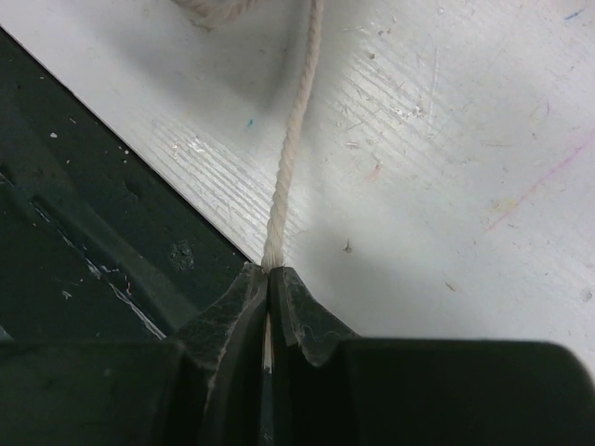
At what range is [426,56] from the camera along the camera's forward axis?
0.18m

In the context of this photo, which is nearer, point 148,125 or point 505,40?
point 505,40

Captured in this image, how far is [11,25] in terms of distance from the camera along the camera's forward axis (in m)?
0.21

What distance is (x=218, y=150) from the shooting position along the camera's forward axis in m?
0.20

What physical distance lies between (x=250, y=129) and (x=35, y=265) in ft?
0.48

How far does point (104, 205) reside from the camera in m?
0.21

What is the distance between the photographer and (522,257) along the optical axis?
0.19m

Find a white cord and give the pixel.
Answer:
(294, 149)

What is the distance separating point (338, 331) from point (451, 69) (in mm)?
147

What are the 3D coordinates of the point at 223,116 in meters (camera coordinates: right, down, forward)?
(-0.037, -0.053, 0.201)

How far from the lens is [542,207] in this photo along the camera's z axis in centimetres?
18.3

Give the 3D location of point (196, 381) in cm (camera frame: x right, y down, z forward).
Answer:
(-1.1, 1.7, 4.4)

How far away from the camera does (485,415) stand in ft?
0.10

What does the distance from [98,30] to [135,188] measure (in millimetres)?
86

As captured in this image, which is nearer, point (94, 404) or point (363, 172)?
point (94, 404)

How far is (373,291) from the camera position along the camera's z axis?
0.20m

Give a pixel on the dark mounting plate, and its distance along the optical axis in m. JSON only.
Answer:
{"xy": [24, 186], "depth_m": 0.218}

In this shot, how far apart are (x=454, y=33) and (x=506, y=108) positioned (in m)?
0.04
